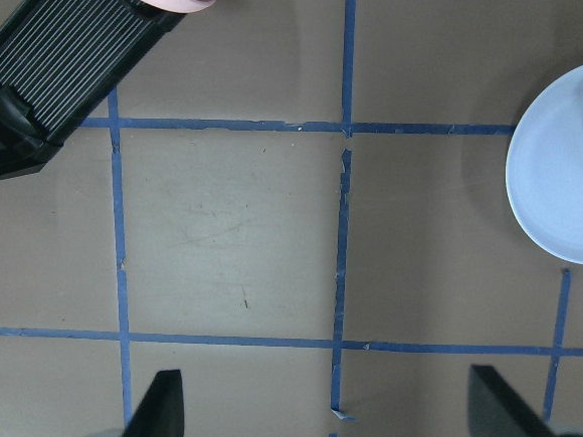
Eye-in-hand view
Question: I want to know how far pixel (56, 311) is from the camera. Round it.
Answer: 53 cm, roughly.

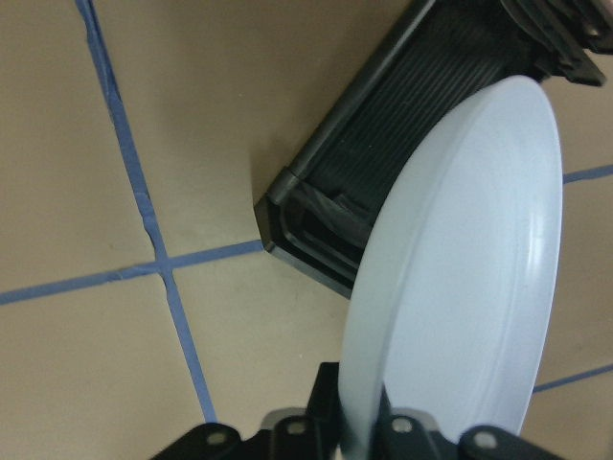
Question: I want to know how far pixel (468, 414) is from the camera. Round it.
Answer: 22 cm, roughly.

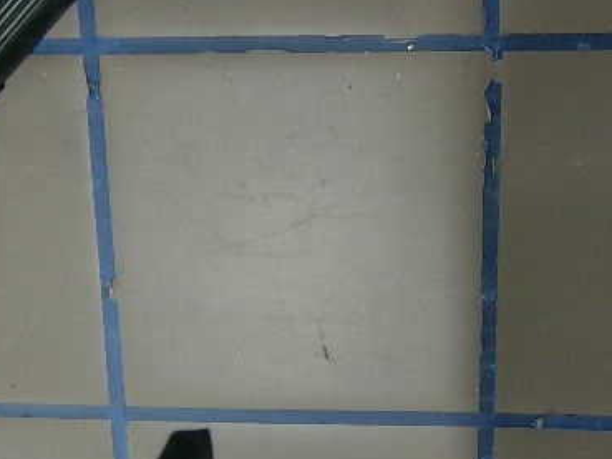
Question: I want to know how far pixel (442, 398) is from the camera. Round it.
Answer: 50 cm, roughly.

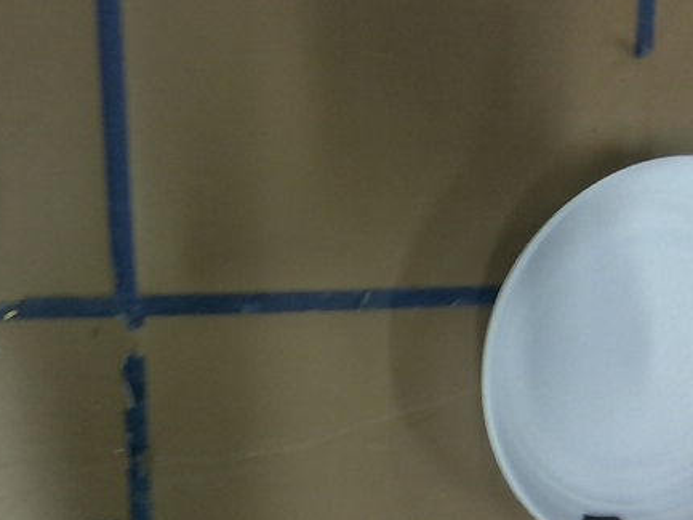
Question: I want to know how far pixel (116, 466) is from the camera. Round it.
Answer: 32 cm, roughly.

